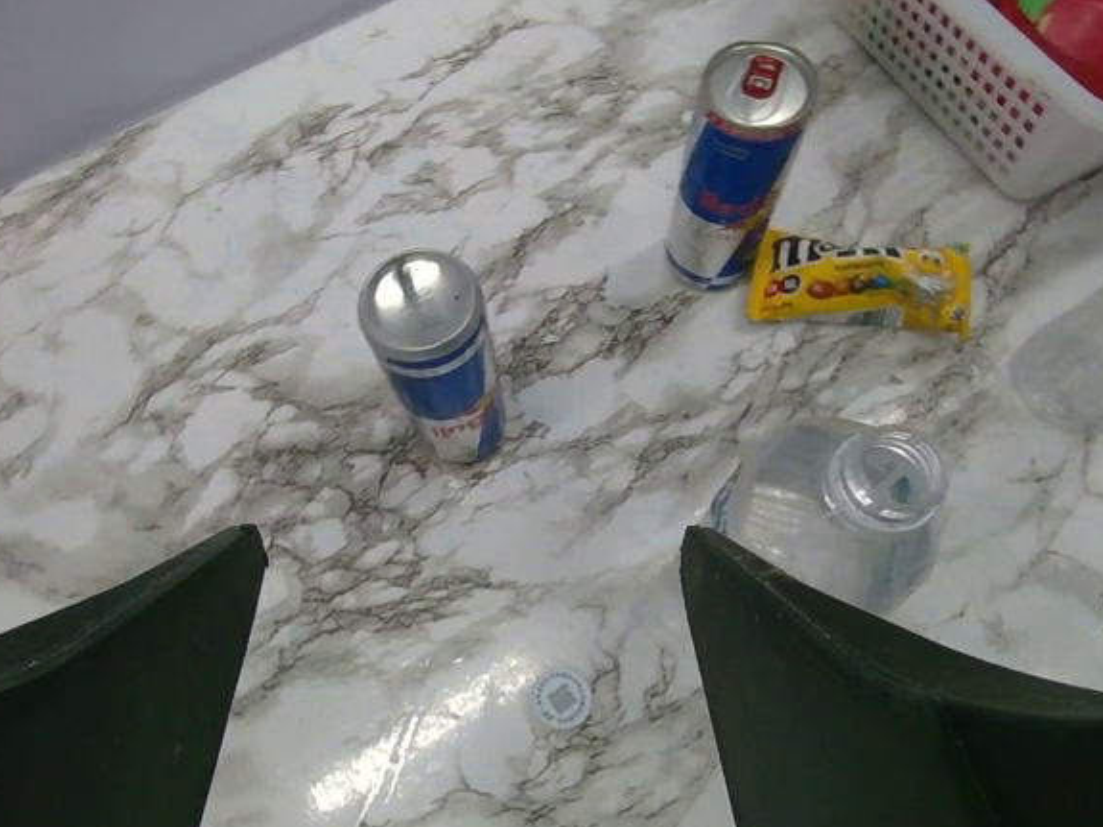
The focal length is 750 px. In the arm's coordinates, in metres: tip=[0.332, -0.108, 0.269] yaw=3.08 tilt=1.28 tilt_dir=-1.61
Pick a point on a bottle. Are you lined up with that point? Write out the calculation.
Bottle: at (833, 499)
Going straight down, the gripper lands at: (525, 682)
Error right in the image ≈ 0.097 m
Error up in the image ≈ 0.030 m
Image right, in the arm's axes = (cos(yaw), sin(yaw)) = (cos(3.08), sin(3.08)) = (-0.998, 0.062)
Image up, in the arm's axes = (-sin(yaw), cos(yaw)) = (-0.062, -0.998)
Move = error right · image right + error up · image up = 0.097 · (-0.998, 0.062) + 0.030 · (-0.062, -0.998) = (-0.099, -0.024) m
Goal = tip + move = (0.332, -0.108) + (-0.099, -0.024) = (0.233, -0.132) m
Length of the move = √((-0.099)² + (-0.024)²) = 0.102 m
Lined up (within 0.02 m)? 0.102 ≥ 0.02, so no
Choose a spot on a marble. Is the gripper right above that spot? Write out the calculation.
Marble: at (131, 369)
Going straight down, the gripper lands at: (525, 682)
Error right in the image ≈ -0.240 m
Error up in the image ≈ 0.186 m
Image right, in the arm's axes = (cos(yaw), sin(yaw)) = (cos(3.08), sin(3.08)) = (-0.998, 0.062)
Image up, in the arm's axes = (-sin(yaw), cos(yaw)) = (-0.062, -0.998)
Move = error right · image right + error up · image up = -0.240 · (-0.998, 0.062) + 0.186 · (-0.062, -0.998) = (0.228, -0.201) m
Goal = tip + move = (0.332, -0.108) + (0.228, -0.201) = (0.560, -0.309) m
Length of the move = √(0.228² + (-0.201)²) = 0.304 m
Lined up (within 0.02 m)? 0.304 ≥ 0.02, so no
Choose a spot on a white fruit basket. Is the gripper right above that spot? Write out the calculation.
White fruit basket: at (1017, 114)
Going straight down, the gripper lands at: (525, 682)
Error right in the image ≈ 0.273 m
Error up in the image ≈ 0.282 m
Image right, in the arm's axes = (cos(yaw), sin(yaw)) = (cos(3.08), sin(3.08)) = (-0.998, 0.062)
Image up, in the arm's axes = (-sin(yaw), cos(yaw)) = (-0.062, -0.998)
Move = error right · image right + error up · image up = 0.273 · (-0.998, 0.062) + 0.282 · (-0.062, -0.998) = (-0.290, -0.265) m
Goal = tip + move = (0.332, -0.108) + (-0.290, -0.265) = (0.042, -0.373) m
Length of the move = √((-0.290)² + (-0.265)²) = 0.393 m
Lined up (within 0.02 m)? 0.393 ≥ 0.02, so no
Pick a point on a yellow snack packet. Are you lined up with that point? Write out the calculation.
Yellow snack packet: at (804, 279)
Going straight down, the gripper lands at: (525, 682)
Error right in the image ≈ 0.159 m
Error up in the image ≈ 0.208 m
Image right, in the arm's axes = (cos(yaw), sin(yaw)) = (cos(3.08), sin(3.08)) = (-0.998, 0.062)
Image up, in the arm's axes = (-sin(yaw), cos(yaw)) = (-0.062, -0.998)
Move = error right · image right + error up · image up = 0.159 · (-0.998, 0.062) + 0.208 · (-0.062, -0.998) = (-0.172, -0.198) m
Goal = tip + move = (0.332, -0.108) + (-0.172, -0.198) = (0.160, -0.306) m
Length of the move = √((-0.172)² + (-0.198)²) = 0.262 m
Lined up (within 0.02 m)? 0.262 ≥ 0.02, so no
